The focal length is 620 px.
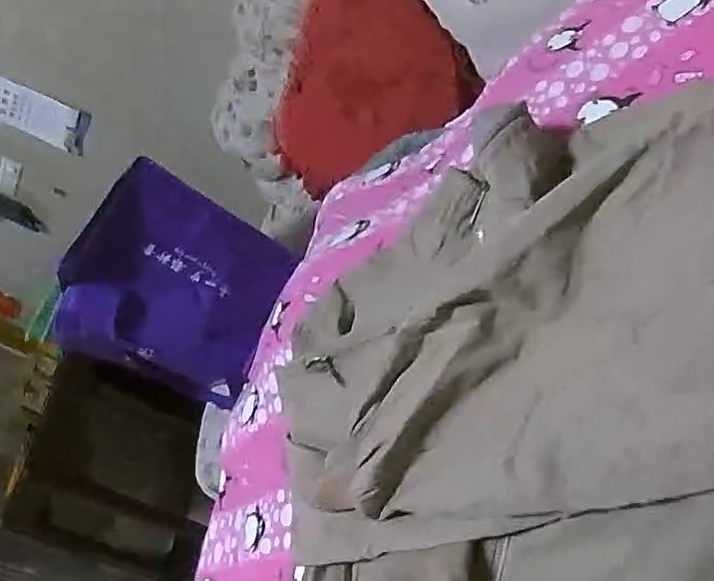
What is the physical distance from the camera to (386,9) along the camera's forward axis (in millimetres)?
859

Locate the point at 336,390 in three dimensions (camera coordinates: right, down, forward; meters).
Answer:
(-0.016, 0.078, 0.474)

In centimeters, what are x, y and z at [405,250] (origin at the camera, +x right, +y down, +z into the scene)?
(3.6, -3.1, 46.6)

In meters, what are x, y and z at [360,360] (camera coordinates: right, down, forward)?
(0.003, 0.053, 0.461)

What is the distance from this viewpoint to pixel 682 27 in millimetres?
342

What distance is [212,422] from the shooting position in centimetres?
99.4

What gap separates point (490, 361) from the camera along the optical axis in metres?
0.347

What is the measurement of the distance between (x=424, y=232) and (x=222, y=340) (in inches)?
19.27

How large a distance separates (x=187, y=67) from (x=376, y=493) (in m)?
1.316

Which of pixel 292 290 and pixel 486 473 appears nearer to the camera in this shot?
pixel 486 473

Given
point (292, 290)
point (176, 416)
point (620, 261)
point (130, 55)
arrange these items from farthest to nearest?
point (176, 416) > point (130, 55) > point (292, 290) > point (620, 261)

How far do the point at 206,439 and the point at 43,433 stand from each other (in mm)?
1149

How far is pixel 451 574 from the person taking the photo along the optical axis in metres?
0.304

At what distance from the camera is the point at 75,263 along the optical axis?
0.804 metres

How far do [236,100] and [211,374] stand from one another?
23.59 inches

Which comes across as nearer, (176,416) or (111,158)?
(111,158)

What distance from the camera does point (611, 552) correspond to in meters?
0.250

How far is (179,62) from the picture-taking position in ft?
4.590

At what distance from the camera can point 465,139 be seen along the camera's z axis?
56.7cm

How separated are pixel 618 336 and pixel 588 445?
5.7cm

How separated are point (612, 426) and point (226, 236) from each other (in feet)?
2.358

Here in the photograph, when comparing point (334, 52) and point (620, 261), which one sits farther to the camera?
point (334, 52)

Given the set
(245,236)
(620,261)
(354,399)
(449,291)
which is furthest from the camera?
(245,236)
